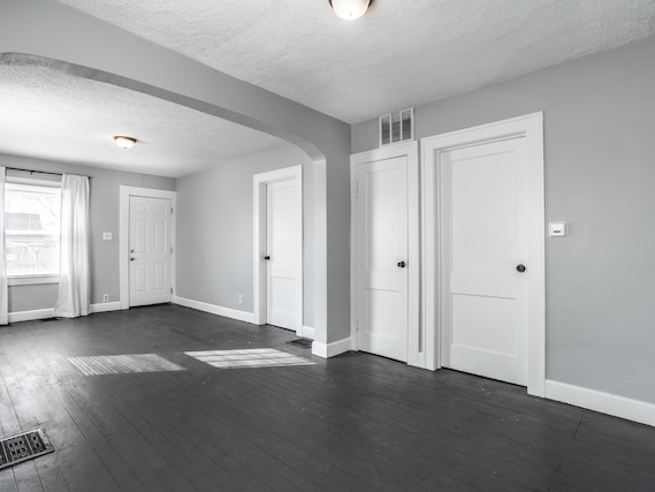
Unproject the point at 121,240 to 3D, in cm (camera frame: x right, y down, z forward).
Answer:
(-381, -11, 641)

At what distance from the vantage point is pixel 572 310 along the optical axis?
2.72 metres

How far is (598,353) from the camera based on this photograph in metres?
2.61

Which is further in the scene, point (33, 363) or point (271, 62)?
point (33, 363)

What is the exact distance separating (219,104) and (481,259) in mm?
2630

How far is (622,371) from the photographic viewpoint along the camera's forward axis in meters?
2.52

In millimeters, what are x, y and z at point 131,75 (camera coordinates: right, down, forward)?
(-1274, -1109, 2255)

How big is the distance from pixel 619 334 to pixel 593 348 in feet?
0.64

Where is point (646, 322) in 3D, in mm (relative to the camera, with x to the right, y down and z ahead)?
(2161, 514, 2442)

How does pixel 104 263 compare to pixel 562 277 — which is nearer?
pixel 562 277

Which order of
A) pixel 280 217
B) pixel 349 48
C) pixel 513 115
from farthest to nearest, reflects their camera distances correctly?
pixel 280 217
pixel 513 115
pixel 349 48

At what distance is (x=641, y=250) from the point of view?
246cm

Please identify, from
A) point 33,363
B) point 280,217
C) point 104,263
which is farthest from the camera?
point 104,263

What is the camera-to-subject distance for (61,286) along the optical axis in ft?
18.7

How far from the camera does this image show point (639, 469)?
196 centimetres

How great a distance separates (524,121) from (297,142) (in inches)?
79.5

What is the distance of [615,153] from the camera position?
2.55 m

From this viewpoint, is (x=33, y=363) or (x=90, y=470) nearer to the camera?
(x=90, y=470)

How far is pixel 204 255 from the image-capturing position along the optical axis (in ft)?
21.0

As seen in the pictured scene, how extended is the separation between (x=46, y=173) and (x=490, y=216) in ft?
21.5

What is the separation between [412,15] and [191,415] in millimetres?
3015

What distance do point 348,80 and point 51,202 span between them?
5.54m

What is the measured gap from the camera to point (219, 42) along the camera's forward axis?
2.37 m
